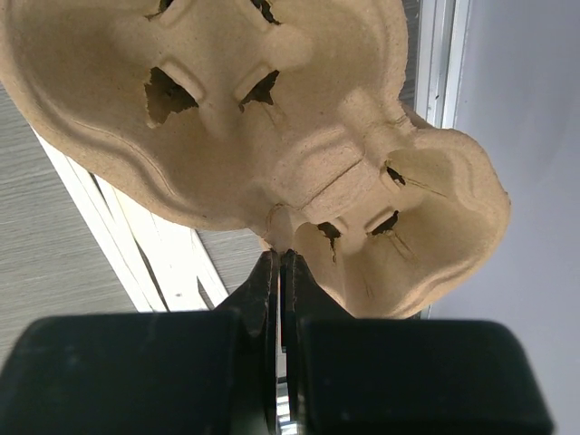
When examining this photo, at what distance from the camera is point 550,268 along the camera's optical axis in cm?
21.4

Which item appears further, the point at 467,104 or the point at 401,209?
the point at 467,104

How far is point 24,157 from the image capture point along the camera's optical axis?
0.221m

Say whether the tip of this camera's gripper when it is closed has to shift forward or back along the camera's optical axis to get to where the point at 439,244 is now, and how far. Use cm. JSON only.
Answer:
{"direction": "forward", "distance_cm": 3.2}

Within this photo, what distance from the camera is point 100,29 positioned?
0.369ft

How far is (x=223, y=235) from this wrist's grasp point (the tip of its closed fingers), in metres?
0.135

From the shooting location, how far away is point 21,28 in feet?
0.299

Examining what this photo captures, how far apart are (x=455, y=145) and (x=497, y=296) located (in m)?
0.201

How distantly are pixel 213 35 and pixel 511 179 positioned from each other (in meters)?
0.206

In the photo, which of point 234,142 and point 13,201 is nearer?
point 234,142

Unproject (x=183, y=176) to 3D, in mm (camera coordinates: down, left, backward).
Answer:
(-14, 37, -121)

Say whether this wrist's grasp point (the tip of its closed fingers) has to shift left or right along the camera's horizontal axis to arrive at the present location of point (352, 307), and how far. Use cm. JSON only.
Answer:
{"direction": "right", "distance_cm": 3.5}

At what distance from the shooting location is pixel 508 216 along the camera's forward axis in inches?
6.20

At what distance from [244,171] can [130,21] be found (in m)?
0.061

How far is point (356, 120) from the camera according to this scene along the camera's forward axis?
0.125 m

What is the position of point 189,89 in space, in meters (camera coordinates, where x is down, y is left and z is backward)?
(-0.045, 0.036, -0.125)

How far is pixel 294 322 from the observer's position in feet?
0.248

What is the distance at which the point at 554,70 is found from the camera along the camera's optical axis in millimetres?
182

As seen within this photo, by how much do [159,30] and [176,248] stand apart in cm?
17.8

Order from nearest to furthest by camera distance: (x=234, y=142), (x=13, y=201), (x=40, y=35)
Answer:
(x=40, y=35) → (x=234, y=142) → (x=13, y=201)

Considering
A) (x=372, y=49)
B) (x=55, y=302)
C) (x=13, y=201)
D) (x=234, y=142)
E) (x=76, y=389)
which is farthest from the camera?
(x=55, y=302)

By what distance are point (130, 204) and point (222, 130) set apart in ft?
0.449

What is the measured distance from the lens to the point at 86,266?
27.6 centimetres

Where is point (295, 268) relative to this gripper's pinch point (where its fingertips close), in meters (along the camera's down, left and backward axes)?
(-0.001, -0.004, 0.030)

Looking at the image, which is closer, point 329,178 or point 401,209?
point 329,178

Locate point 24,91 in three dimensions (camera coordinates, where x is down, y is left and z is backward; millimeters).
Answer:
(-33, 71, -93)

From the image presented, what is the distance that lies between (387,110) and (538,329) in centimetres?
20.9
